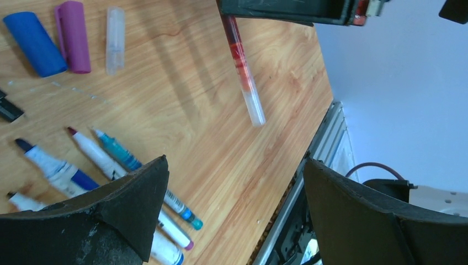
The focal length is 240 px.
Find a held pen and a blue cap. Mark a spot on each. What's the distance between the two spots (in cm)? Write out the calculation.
Held pen: pixel (243, 72), depth: about 17.2 cm
Blue cap: pixel (33, 44), depth: about 12.4 cm
Offset in the image plane: about 11.1 cm
Depth offset = 17.2 - 12.4 = 4.8 cm
Total distance = sqrt(offset in the image plane^2 + depth offset^2) = sqrt(11.1^2 + 4.8^2) = 12.1 cm
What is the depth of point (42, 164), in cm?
12.7
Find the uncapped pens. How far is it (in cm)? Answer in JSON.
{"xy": [97, 153], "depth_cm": 15.1}
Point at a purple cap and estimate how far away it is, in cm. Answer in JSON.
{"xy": [72, 36], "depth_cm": 14.1}
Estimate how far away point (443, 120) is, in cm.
50.3
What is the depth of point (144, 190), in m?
0.11
